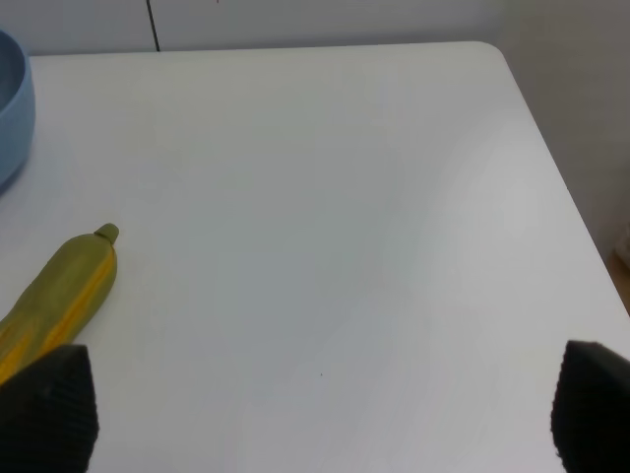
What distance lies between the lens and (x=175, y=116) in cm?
61.9

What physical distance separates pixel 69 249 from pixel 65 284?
33mm

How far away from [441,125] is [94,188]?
346mm

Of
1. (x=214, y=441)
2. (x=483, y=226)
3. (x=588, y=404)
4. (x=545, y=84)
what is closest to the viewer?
(x=588, y=404)

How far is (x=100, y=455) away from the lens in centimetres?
37.9

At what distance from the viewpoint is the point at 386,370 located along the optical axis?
1.389 feet

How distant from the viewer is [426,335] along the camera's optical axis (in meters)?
0.443

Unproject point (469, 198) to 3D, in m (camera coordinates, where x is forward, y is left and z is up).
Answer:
(0.541, -0.142, 0.038)

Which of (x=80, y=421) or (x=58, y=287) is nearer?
(x=80, y=421)

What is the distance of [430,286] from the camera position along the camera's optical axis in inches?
18.63

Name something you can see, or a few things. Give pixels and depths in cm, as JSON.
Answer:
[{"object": "corn cob", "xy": [59, 297], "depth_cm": 40.6}]

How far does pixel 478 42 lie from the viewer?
71.8cm

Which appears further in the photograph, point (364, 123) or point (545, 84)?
point (545, 84)

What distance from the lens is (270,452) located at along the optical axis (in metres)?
0.383

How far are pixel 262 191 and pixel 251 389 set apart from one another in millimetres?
199

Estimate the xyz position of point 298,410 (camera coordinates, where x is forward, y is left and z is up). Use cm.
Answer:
(40.2, 0.9, -11.5)

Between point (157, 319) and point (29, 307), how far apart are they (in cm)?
8.8

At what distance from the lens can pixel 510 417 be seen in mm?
400
